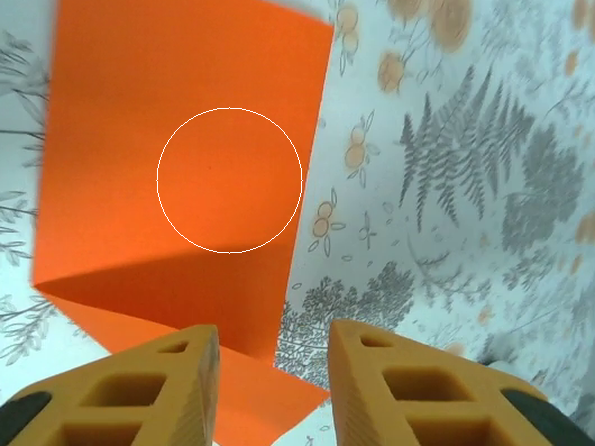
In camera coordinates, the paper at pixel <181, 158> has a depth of 5.9 inches.
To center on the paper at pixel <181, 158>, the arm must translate left.
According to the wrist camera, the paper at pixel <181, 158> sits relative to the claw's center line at 0.6 inches up.
